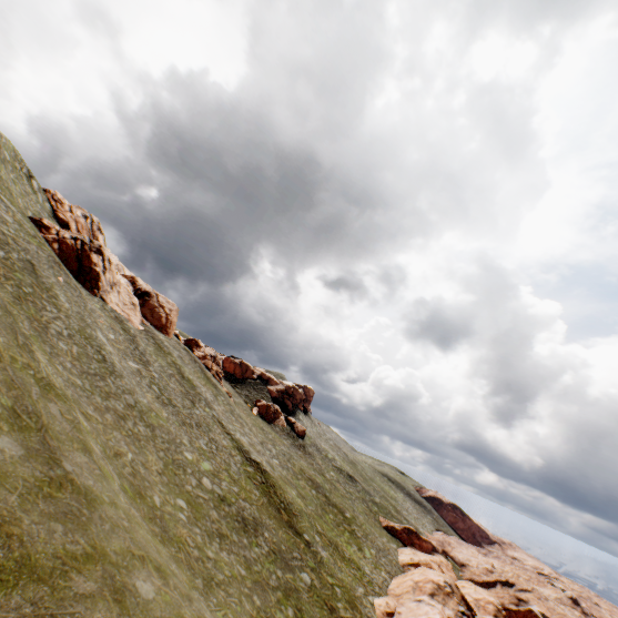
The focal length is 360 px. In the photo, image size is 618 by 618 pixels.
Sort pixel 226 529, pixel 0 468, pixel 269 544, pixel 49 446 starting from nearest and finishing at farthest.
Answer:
pixel 0 468 < pixel 49 446 < pixel 226 529 < pixel 269 544

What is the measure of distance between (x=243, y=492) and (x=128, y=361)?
19.4 meters

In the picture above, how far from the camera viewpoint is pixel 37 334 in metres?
27.7

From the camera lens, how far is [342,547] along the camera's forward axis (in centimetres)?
4485

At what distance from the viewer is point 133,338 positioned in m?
46.9

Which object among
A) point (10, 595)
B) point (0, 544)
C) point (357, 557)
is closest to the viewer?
point (10, 595)

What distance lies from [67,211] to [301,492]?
6316 centimetres

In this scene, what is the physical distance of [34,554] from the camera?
11.7 metres

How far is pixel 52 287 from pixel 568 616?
102196 mm

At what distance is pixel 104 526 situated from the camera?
50.0ft

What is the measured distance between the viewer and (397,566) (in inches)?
2070

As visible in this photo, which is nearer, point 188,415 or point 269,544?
point 269,544

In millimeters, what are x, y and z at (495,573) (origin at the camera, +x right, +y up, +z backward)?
(39837, -56493, -71329)

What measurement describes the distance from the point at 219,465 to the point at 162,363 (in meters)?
17.0

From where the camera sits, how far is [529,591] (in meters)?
67.3

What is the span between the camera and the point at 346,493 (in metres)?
67.9

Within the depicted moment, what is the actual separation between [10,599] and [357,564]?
145ft

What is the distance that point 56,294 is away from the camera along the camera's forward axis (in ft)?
115

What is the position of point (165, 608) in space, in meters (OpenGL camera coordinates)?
(-5.92, -12.52, -14.52)

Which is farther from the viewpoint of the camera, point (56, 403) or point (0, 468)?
point (56, 403)

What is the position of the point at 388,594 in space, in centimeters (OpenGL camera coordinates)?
(1006, -3577, -4234)

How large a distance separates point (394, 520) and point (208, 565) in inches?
2393

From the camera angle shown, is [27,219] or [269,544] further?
[27,219]
